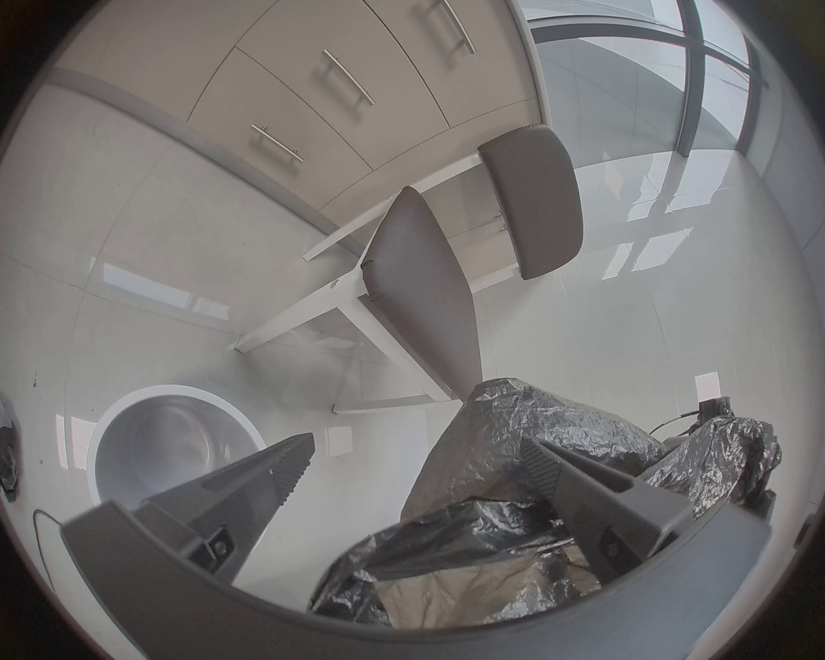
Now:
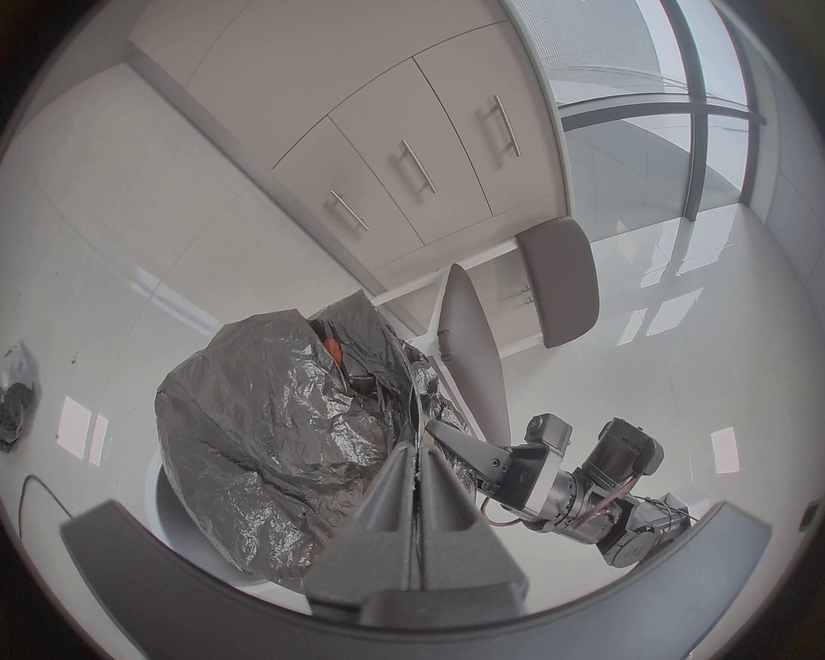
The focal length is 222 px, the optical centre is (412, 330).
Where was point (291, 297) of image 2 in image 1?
[233, 252]
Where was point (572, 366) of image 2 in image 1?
[554, 299]
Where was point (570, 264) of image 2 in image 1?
[547, 181]
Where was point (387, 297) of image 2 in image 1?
[340, 234]
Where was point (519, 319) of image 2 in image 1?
[494, 250]
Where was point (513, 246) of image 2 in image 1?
[477, 161]
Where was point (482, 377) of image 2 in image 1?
[431, 317]
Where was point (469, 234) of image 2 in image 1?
[424, 152]
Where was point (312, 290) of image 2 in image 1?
[253, 242]
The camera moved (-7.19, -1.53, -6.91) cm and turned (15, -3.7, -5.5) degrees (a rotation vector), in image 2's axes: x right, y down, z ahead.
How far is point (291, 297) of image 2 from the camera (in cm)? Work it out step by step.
In image 1: (233, 252)
Lens distortion: too large to triangulate
Depth by eye ≈ 57.9 cm
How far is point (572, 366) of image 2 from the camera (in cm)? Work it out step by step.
In image 1: (554, 299)
Lens distortion: too large to triangulate
Depth by eye ≈ 93.4 cm
